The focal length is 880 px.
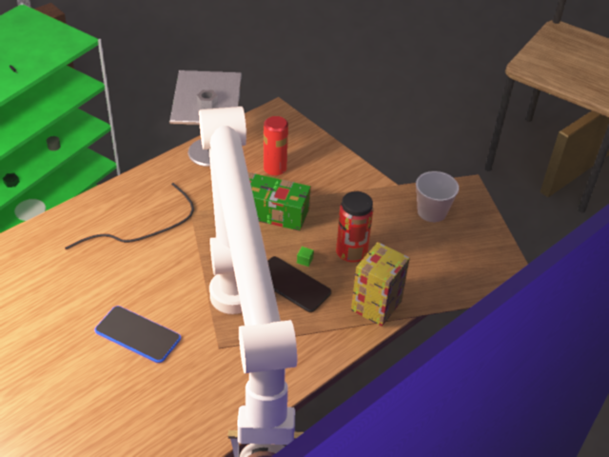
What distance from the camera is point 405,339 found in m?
2.764

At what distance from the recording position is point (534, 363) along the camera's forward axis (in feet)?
4.045

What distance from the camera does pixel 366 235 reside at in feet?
5.705

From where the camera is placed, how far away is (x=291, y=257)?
179.1cm

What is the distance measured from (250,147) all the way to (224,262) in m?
0.513

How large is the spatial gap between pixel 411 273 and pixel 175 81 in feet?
7.100

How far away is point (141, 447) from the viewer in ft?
4.833

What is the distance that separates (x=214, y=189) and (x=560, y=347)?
65.4 cm

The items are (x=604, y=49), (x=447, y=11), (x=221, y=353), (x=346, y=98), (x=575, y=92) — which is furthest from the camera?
(x=447, y=11)

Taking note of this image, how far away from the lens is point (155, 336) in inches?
64.10

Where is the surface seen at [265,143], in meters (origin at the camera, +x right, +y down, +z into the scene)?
(-0.086, -0.186, 1.914)

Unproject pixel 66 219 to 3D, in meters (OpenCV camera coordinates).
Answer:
(-0.502, -0.019, 1.844)

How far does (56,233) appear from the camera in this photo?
1.814 meters

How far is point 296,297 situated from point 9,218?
126.7 centimetres

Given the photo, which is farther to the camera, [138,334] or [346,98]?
[346,98]

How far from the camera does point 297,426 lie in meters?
2.527

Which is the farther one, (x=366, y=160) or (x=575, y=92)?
(x=366, y=160)
